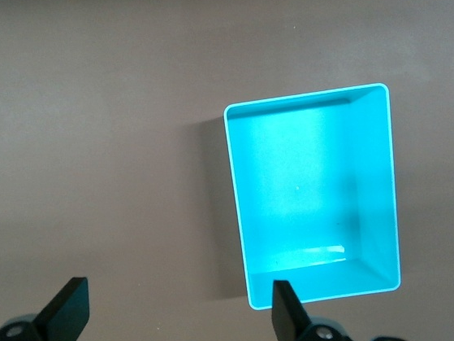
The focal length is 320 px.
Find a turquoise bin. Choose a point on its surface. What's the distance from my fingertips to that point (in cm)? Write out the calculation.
Where the fingertips would meet: pixel (183, 286), depth ≈ 16.4 cm
Turquoise bin: pixel (311, 155), depth ≈ 57.3 cm
Forward = object depth - fingertip depth = 57.3 - 16.4 = 40.9 cm
Right of the fingertips ≈ 20.7 cm
Down from the fingertips ≈ -8.8 cm
Straight-line distance = sqrt(forward^2 + right^2 + down^2) = sqrt(40.9^2 + 20.7^2 + (-8.8)^2) = 46.7 cm
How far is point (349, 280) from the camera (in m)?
0.53
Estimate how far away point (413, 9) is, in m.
0.55
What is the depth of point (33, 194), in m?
0.58
